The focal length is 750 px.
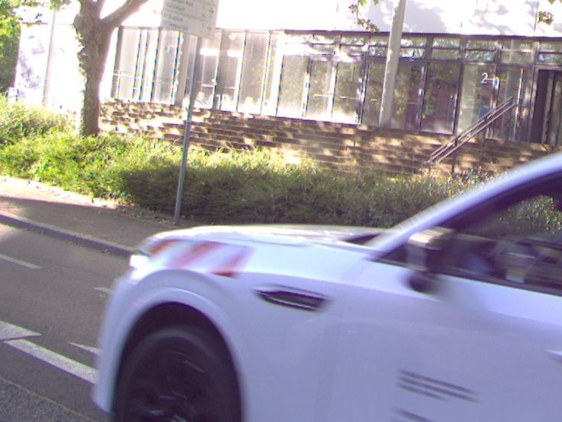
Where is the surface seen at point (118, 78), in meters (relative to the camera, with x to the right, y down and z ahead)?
(-6.99, -5.64, 34.29)

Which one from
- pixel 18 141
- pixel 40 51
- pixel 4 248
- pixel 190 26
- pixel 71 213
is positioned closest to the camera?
pixel 4 248

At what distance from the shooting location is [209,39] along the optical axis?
11.5 metres

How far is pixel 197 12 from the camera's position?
1131cm

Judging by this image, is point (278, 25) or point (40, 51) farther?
point (40, 51)

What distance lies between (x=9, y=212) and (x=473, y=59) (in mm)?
16382

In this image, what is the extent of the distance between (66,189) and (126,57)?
2182 cm

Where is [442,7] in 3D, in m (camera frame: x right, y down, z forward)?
(5.19, -6.27, 23.27)

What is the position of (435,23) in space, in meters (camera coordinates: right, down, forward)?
(5.00, -5.81, 23.45)

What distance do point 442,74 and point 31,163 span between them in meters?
25.8

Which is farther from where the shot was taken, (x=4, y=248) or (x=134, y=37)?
(x=134, y=37)

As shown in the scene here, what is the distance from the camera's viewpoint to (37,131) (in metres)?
16.5

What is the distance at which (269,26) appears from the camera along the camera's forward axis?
92.1ft

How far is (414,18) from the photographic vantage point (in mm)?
23934

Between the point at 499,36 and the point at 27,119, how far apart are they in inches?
530

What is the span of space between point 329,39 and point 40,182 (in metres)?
17.2

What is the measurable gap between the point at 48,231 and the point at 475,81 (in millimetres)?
16557

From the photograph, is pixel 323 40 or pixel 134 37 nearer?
pixel 323 40

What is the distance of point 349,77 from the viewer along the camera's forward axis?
36192 millimetres

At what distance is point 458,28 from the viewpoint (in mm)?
22906

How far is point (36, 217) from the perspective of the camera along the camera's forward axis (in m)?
11.5

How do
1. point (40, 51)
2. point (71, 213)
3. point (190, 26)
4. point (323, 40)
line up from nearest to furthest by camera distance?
point (190, 26) < point (71, 213) < point (323, 40) < point (40, 51)

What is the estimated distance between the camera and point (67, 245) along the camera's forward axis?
10.2m
